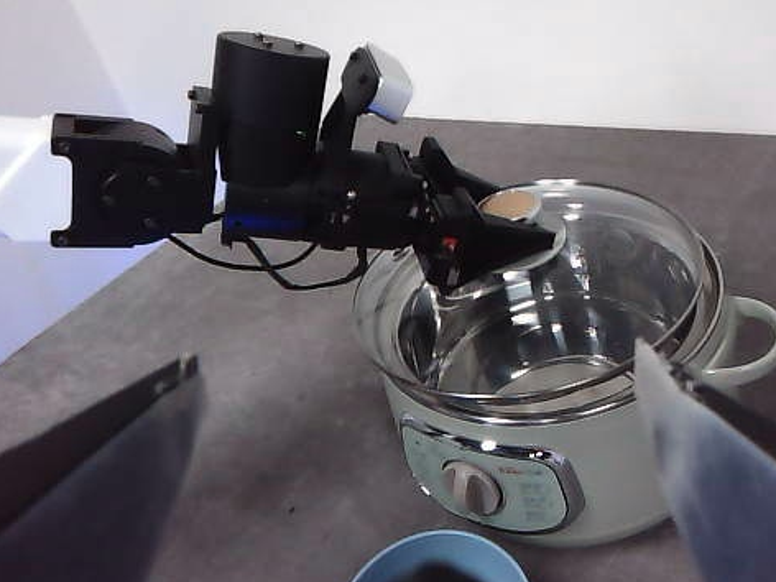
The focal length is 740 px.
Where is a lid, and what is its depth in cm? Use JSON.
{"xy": [546, 327], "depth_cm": 59.8}
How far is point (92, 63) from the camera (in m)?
1.355
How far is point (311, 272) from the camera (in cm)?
84.6
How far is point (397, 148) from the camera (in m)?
0.451
